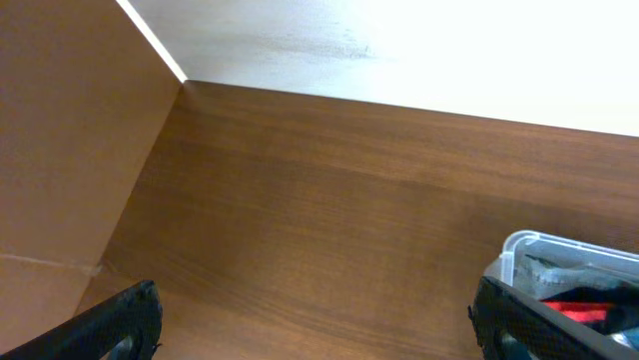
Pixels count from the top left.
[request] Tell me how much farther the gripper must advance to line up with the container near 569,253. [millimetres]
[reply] 228
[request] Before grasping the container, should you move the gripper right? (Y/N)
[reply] Y
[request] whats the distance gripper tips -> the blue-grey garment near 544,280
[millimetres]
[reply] 405
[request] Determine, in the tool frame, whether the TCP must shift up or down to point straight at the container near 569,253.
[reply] down
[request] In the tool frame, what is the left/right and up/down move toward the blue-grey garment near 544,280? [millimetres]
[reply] 268 right and 205 down
